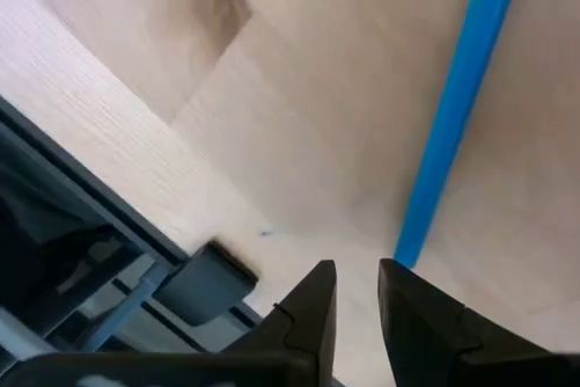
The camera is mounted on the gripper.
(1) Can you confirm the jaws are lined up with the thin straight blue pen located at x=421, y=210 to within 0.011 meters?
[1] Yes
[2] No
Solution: [2]
